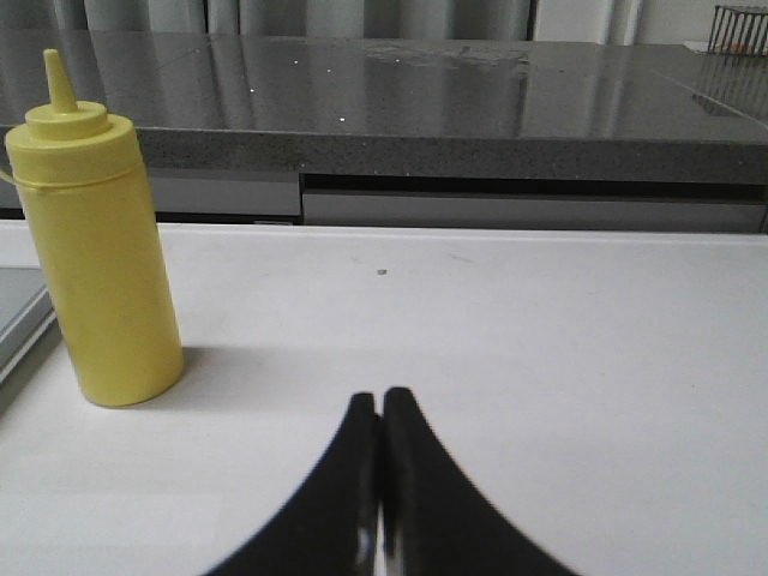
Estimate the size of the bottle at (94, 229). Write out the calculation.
True span ≈ 19.7 cm
Endpoints: (46, 51), (141, 401)
Span in pixels = √((141 - 46)² + (401 - 51)²) = 363 px
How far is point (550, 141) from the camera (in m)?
0.535
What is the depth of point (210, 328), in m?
0.432
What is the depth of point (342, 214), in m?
0.597
